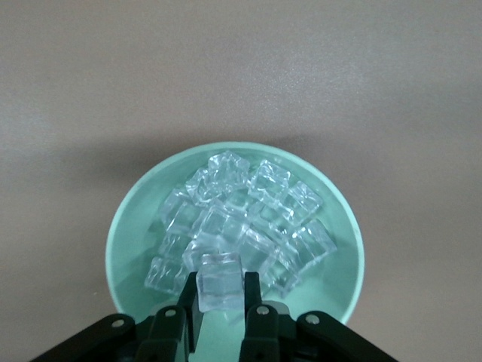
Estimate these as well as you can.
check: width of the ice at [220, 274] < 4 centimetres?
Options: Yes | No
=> Yes
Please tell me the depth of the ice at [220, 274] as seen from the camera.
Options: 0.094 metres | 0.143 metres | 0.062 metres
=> 0.143 metres
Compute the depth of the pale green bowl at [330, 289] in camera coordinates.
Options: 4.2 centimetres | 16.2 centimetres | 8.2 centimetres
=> 16.2 centimetres
